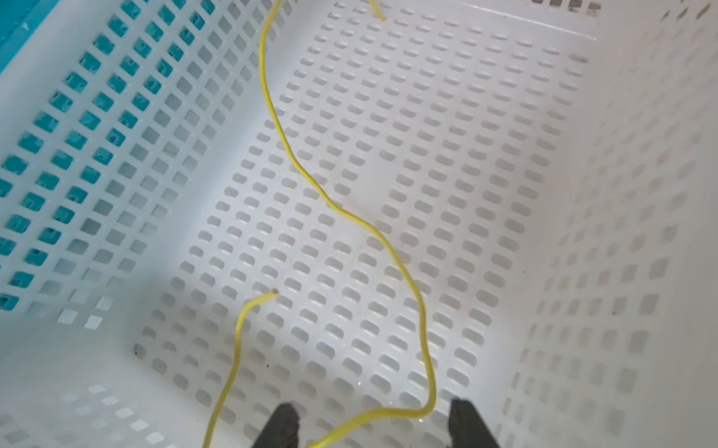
In this photo, of the surface at (265, 2) and the surface at (631, 228), the one closer to the camera is the surface at (631, 228).
In the real scene, the surface at (631, 228) and the surface at (492, 86) are separated by 13 centimeters, point to point.
The surface at (689, 67) has a depth from the camera of 14 centimeters.
As the crow flies, the surface at (16, 124) to the surface at (265, 2) is 14 centimeters.
The straight-line distance between the surface at (517, 25) and the surface at (689, 67) is 12 centimeters.
From the lens, the surface at (16, 124) is about 18 centimeters away.
Along the camera's viewing axis, the surface at (136, 237) is 23 centimeters out.
